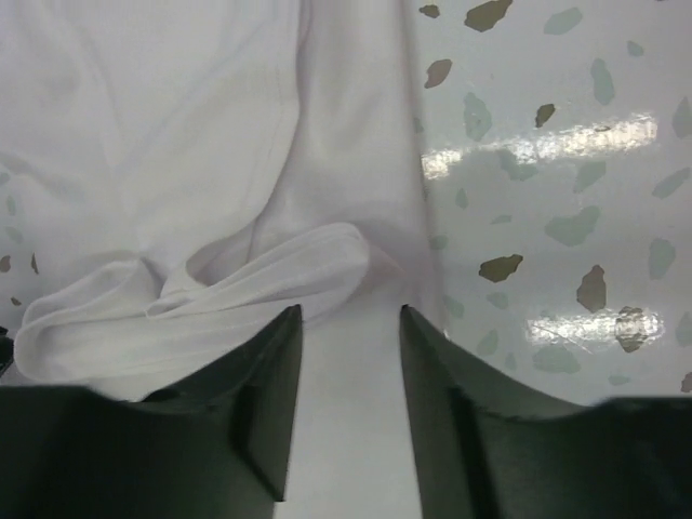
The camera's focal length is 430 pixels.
[request] How far into the scene is point (389, 274), counting from the camera? No need to be exact.
[reply] roughly 20 cm
[request] How far into the scene is the off-white t-shirt @ (163, 131), counting from the camera? No need to be exact.
[reply] roughly 23 cm
[request] How far into the scene is point (347, 375), counting from the camera? No need to be exact.
[reply] roughly 22 cm
[request] How far into the scene is point (577, 319), counting from the camera? No need to be exact.
[reply] roughly 19 cm
[request] How far into the scene is point (217, 315), counting from the camera? No need to be exact.
[reply] roughly 20 cm
[request] How far into the scene is point (298, 281), counting from the camera? No need to be exact.
[reply] roughly 19 cm
[request] What is the distance between the off-white t-shirt @ (163, 131) and point (577, 319), measured point to point? No need to be exact.
[reply] roughly 23 cm
[request] Point (389, 274) to point (333, 134), how far? No need to be exact.
[reply] roughly 7 cm
